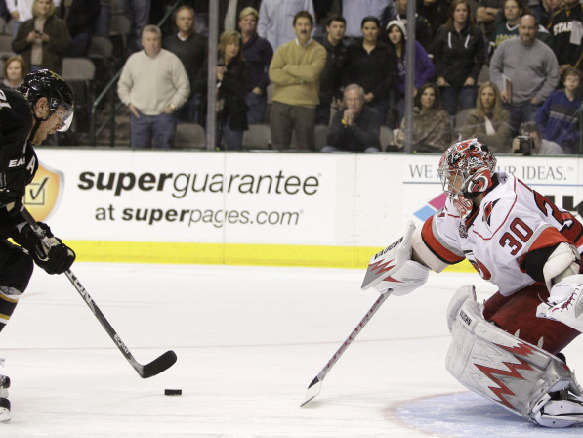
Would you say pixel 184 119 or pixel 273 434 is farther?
pixel 184 119

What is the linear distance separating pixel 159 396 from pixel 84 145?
1009cm

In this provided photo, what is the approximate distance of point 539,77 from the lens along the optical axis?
16.4 meters

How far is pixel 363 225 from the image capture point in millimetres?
15942

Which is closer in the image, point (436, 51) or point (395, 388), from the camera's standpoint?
point (395, 388)

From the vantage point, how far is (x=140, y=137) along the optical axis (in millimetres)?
16903

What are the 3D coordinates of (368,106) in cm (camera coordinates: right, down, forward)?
(61, -88, 1661)

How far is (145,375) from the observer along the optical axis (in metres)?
7.32

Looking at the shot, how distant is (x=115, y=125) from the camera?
673 inches

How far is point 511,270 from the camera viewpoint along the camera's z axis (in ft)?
21.4

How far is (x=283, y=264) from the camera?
631 inches

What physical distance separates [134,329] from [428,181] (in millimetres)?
6126

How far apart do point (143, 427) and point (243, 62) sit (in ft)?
36.3

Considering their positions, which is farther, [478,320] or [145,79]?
[145,79]

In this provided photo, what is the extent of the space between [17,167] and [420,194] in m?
9.52

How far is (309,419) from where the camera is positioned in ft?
20.8

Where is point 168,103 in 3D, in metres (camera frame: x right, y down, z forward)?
(-0.99, -0.93, 16.97)

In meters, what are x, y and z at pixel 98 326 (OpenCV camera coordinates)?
(-0.92, 0.51, 10.06)

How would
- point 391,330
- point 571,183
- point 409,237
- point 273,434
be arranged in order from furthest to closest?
point 571,183
point 391,330
point 409,237
point 273,434

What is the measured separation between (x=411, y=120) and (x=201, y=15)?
207 cm

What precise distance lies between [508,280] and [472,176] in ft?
1.34

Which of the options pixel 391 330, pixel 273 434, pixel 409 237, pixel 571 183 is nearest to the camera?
pixel 273 434

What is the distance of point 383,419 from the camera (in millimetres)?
6326
